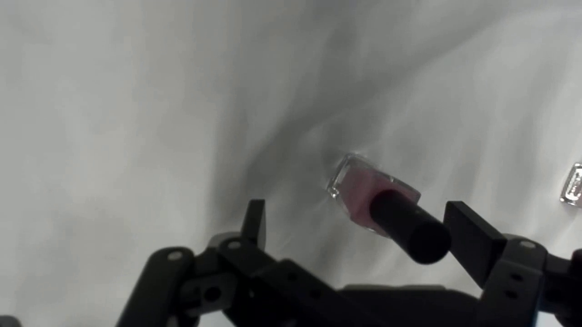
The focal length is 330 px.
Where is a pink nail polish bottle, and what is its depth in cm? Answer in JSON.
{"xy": [359, 193], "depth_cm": 15.7}
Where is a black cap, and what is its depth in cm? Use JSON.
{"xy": [409, 227], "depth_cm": 12.4}
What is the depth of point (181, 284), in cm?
9.7
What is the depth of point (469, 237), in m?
0.138
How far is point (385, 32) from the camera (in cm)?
17.8
